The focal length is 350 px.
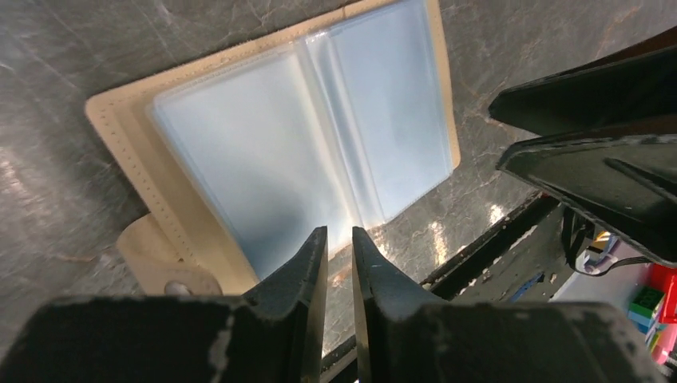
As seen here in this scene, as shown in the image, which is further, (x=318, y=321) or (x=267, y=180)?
(x=267, y=180)

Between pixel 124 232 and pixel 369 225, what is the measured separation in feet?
0.356

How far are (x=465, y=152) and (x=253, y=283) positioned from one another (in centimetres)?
15.2

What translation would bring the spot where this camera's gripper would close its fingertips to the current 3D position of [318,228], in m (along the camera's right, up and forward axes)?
(-0.008, 0.004, -0.007)

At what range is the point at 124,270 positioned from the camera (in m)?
0.122

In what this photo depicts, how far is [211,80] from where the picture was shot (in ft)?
0.388

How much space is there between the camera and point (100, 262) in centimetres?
11.7

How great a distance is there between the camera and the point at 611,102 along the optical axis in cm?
15.2

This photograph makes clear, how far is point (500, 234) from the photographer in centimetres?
29.1

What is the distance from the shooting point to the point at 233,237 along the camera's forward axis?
13.7cm

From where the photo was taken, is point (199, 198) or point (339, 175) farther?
point (339, 175)

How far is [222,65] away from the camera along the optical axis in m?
0.121

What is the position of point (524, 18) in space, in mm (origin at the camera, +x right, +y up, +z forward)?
(117, 114, 223)

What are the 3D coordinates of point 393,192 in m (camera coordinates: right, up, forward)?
(0.026, 0.000, 0.183)

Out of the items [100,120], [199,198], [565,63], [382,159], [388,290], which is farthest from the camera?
[565,63]

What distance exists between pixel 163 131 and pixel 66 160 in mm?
29

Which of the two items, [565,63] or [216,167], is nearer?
[216,167]

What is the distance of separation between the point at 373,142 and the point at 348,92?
0.028 meters

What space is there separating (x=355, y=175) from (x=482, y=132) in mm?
111

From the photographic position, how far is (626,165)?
12.6 centimetres

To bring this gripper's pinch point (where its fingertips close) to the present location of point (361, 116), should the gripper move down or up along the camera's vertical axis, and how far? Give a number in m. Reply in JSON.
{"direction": "up", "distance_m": 0.053}

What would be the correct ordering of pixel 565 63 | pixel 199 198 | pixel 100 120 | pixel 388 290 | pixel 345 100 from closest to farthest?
1. pixel 388 290
2. pixel 100 120
3. pixel 199 198
4. pixel 345 100
5. pixel 565 63

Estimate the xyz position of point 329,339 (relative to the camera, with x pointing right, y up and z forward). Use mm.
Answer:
(-8, -82, 192)

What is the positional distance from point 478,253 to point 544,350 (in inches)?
10.43

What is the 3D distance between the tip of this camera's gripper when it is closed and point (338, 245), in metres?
0.024

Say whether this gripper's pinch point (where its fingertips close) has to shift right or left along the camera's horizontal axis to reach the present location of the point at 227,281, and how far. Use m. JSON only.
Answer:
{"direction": "left", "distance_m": 0.047}

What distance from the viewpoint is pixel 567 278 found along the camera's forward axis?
383mm
